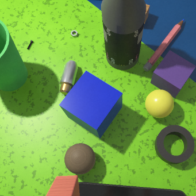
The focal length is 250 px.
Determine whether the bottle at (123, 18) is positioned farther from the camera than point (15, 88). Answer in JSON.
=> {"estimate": false}
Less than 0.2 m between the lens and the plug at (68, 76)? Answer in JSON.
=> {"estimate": false}
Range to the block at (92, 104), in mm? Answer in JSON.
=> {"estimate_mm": 307}
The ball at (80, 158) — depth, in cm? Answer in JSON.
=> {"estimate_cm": 30.2}
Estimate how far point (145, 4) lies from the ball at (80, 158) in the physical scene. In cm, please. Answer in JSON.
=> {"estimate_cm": 19.8}
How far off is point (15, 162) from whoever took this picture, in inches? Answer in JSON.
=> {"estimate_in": 13.7}
